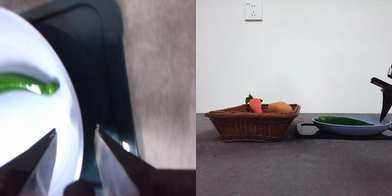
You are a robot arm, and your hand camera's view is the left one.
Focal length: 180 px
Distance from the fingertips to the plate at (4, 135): 3.9 inches.
